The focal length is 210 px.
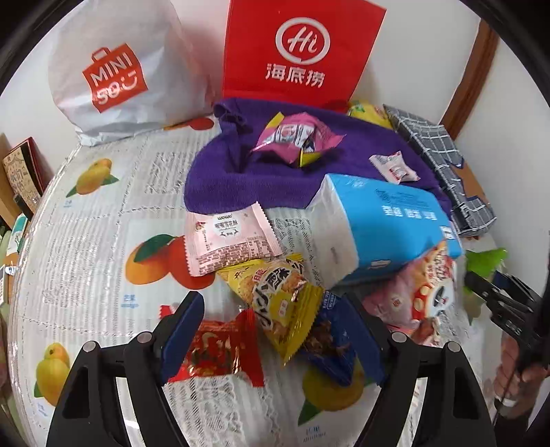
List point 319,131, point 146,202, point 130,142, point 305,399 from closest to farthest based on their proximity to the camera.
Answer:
point 305,399
point 146,202
point 319,131
point 130,142

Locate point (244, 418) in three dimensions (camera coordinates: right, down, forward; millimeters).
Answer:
(-18, 123, 104)

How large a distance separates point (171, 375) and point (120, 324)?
101 mm

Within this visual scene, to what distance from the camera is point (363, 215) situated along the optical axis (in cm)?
14.6

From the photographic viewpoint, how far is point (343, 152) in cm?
29.7

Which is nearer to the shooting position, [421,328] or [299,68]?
[421,328]

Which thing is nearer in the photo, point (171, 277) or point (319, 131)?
point (171, 277)

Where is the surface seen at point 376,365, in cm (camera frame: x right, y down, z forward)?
(4.0, 4.8, 6.3)

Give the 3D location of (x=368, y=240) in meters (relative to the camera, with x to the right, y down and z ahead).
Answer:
(0.067, 0.001, 0.136)

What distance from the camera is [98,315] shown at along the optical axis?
122 mm

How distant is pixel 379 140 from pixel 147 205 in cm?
39.8

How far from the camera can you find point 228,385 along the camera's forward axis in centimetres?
11.9

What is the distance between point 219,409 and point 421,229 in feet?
0.704

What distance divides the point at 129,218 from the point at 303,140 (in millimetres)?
198

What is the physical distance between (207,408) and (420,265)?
0.184 meters

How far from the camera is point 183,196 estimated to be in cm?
20.2

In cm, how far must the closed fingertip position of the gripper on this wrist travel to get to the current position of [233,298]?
4.1

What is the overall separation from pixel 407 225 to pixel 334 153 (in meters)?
0.183

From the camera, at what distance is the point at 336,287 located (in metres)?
0.165

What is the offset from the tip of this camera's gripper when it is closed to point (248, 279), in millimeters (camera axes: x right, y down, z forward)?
(-15, -9, 2)

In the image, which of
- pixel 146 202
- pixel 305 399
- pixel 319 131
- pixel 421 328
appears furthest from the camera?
pixel 319 131

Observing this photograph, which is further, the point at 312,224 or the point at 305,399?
the point at 312,224

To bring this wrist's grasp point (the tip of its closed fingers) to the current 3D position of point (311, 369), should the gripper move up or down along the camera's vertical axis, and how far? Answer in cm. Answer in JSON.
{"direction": "down", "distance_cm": 6.2}

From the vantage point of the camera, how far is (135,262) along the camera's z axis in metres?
0.155

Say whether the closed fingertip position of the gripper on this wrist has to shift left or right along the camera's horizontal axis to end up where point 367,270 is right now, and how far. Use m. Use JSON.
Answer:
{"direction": "right", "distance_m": 0.069}

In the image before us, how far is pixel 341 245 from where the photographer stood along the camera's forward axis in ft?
0.490

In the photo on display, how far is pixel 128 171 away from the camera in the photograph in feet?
0.684
